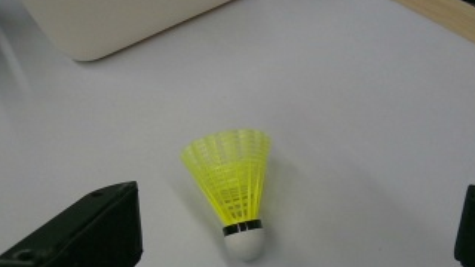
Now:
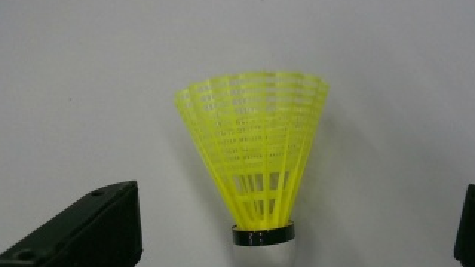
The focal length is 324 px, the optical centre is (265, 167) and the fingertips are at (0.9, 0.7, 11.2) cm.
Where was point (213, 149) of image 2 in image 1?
[207, 177]
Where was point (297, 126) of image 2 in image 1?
[254, 159]
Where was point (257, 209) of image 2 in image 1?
[237, 211]
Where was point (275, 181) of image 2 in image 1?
[245, 192]
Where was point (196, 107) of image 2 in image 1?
[196, 155]
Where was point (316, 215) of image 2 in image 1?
[276, 220]
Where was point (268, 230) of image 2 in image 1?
[245, 222]
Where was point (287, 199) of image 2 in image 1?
[254, 201]
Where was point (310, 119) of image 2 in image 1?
[261, 155]
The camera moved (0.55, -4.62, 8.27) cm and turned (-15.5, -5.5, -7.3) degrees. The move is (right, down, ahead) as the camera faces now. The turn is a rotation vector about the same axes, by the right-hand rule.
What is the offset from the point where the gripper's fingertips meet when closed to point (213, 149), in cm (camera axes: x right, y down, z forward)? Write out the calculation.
In image 1: (207, 177)
Lens distortion: small
With the camera's turn undone = (207, 177) rotated by (15.5, 5.5, 7.3) degrees = (242, 83)
Shift in y = 83 - 149 = -66 px
Pixels from centre = 83 - 167 = -84 px
Depth = (focal length × move down - pixels from centre × move ahead) / shift = (324 × (-4.62) - (-84) × 8.27) / (-66) = (-1496.88 - (-694.68)) / (-66) = -802.2 / (-66) = 12.2 cm
Right of the camera = (x - centre x) × depth / focal length = (213 - 265) × 12.2 / 324 = -2.0 cm
Down from the camera = (y - centre y) × depth / focal length = (149 - 167) × 12.2 / 324 = -0.7 cm
From the fingertips = (right, down, depth) - fingertips = (-2.0, -0.7, 12.2) - (0.9, 0.7, 11.2) = (-2.9, -1.4, 1.0) cm
Would the fingertips close on that exact spot? maybe
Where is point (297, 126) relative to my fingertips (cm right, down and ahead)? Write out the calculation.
In image 1: (254, 159)
Lens distortion: small
With the camera's turn undone = (254, 159) rotated by (15.5, 5.5, 7.3) degrees = (292, 69)
Shift in y = 69 - 126 = -57 px
Pixels from centre = 69 - 167 = -98 px
Depth = (focal length × move down - pixels from centre × move ahead) / shift = (324 × (-4.62) - (-98) × 8.27) / (-57) = (-1496.88 - (-810.46)) / (-57) = -686.42 / (-57) = 12.0 cm
Right of the camera = (x - centre x) × depth / focal length = (297 - 265) × 12.0 / 324 = 1.2 cm
Down from the camera = (y - centre y) × depth / focal length = (126 - 167) × 12.0 / 324 = -1.5 cm
From the fingertips = (right, down, depth) - fingertips = (1.2, -1.5, 12.0) - (0.9, 0.7, 11.2) = (0.3, -2.2, 0.8) cm
Would the fingertips close on that exact spot? no
